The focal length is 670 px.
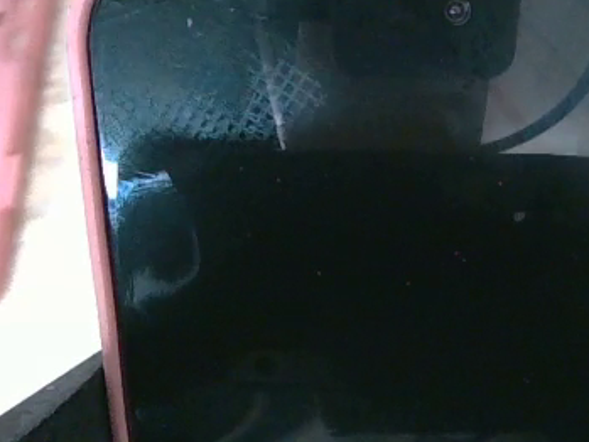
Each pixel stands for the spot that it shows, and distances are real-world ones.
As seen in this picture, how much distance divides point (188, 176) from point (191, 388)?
2.7cm

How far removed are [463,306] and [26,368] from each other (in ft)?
0.77

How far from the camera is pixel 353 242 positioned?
0.08 m

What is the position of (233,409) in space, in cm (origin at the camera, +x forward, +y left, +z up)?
(8.7, 0.7, -2.3)

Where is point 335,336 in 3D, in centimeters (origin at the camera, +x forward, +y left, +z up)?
(8.2, -0.5, -1.4)

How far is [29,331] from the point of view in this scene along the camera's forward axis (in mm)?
276

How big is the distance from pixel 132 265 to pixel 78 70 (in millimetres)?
24

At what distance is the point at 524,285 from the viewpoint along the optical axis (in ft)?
0.25

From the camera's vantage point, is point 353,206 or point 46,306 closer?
point 353,206

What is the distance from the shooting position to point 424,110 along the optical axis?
0.07 meters

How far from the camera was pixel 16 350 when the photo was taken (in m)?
0.28

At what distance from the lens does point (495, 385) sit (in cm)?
8.1

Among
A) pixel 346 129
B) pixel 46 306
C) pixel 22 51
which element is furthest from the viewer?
pixel 22 51

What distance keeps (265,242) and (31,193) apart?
0.758 feet

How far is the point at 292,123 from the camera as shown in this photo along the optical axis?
7.6 centimetres

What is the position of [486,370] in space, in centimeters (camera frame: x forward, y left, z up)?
(8.1, -2.4, -1.8)

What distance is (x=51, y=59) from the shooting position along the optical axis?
294mm

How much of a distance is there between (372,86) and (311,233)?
0.02 m

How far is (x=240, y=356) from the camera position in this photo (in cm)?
8.5

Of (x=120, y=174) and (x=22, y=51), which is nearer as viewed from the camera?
(x=120, y=174)

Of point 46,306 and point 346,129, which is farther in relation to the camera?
point 46,306

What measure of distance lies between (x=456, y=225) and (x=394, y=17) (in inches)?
0.98

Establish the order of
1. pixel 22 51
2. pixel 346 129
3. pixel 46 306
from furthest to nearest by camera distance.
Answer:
pixel 22 51 > pixel 46 306 > pixel 346 129
